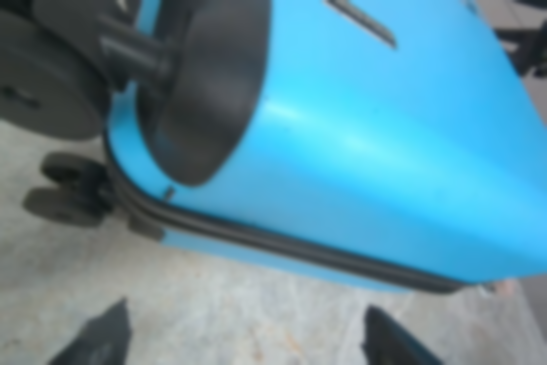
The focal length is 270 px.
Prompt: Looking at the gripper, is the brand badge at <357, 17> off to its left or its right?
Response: right

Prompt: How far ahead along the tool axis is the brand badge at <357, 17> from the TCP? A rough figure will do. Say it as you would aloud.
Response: four inches

